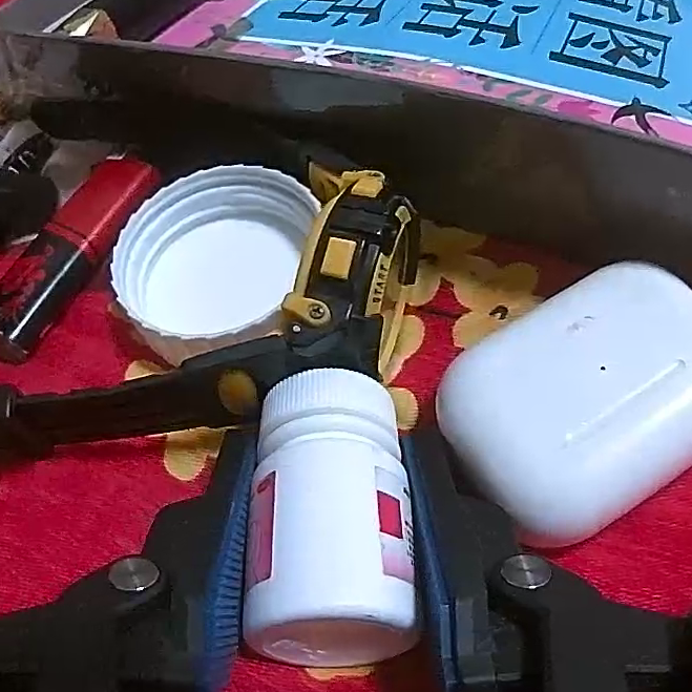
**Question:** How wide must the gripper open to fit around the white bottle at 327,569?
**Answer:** 0.024 metres

